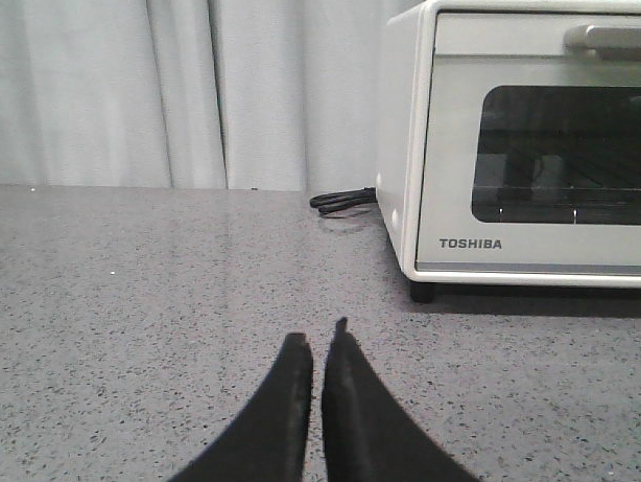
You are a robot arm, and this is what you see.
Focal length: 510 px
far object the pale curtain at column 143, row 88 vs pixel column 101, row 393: The pale curtain at column 143, row 88.
